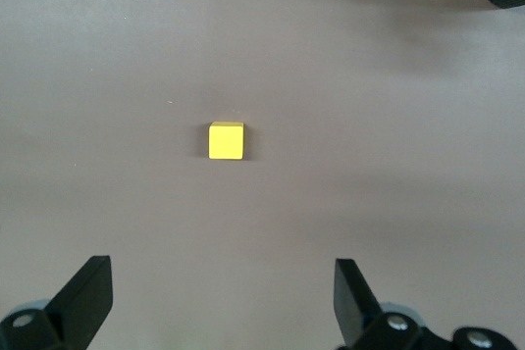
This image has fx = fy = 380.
Judging by the image, how wide do you think the yellow block is? Tell me briefly.
roughly 49 millimetres
Quick one: depth of the yellow block? Answer in a sentence.
The yellow block sits about 559 millimetres away.
